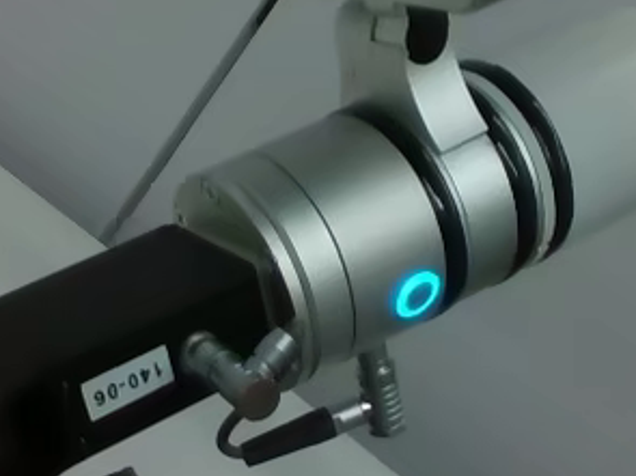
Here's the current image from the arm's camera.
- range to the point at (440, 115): 359 millimeters.
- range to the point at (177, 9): 829 millimeters.
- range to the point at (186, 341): 331 millimeters.
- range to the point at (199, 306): 330 millimeters.
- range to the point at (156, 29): 834 millimeters.
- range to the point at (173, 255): 344 millimeters.
